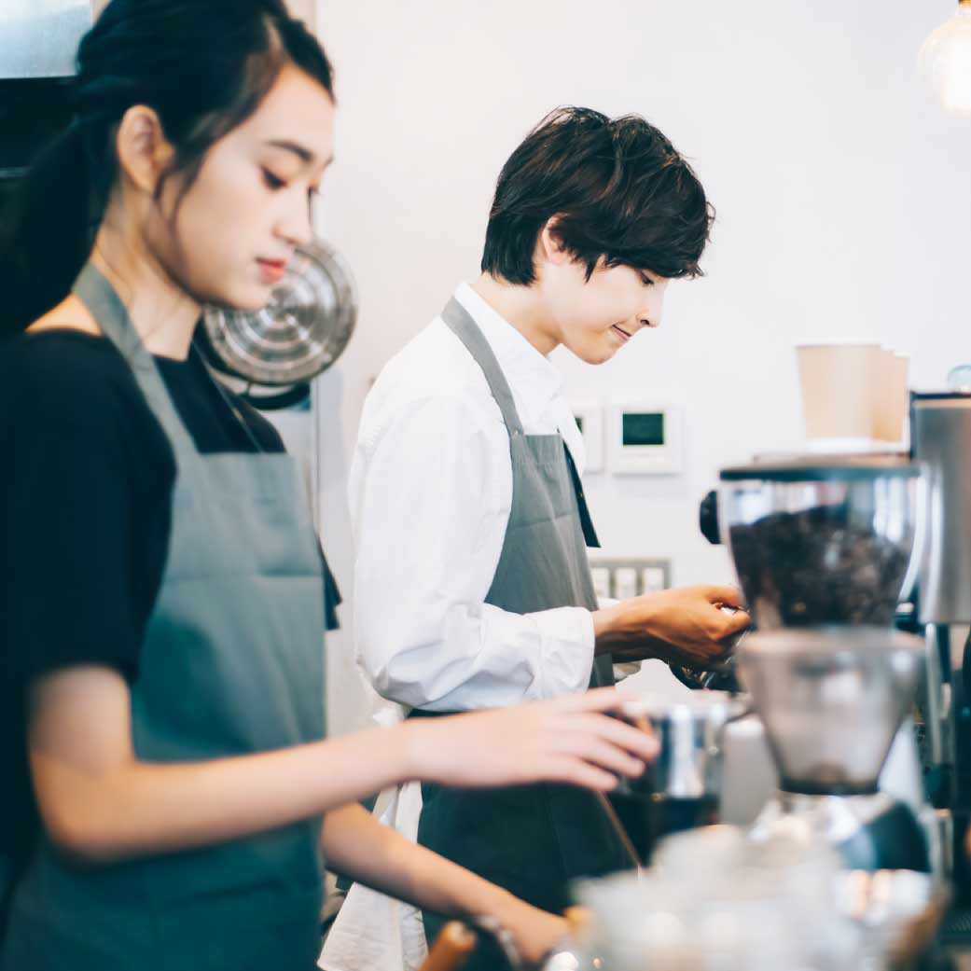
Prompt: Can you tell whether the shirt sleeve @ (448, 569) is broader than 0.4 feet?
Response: Yes.

